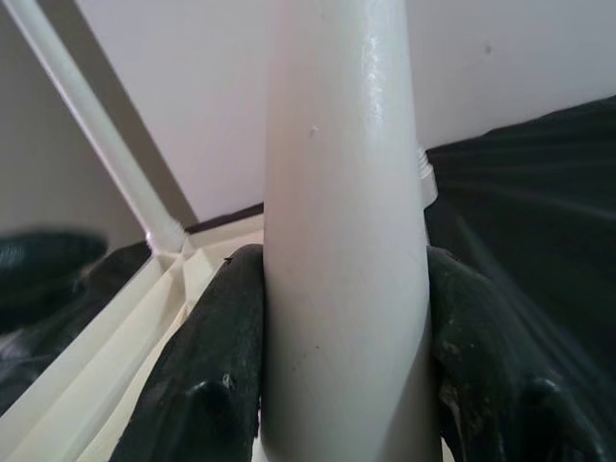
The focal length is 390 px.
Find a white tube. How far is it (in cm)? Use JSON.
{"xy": [347, 397], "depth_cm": 6.4}
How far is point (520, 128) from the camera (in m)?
0.482
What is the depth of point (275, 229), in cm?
7.4
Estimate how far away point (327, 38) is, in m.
0.073
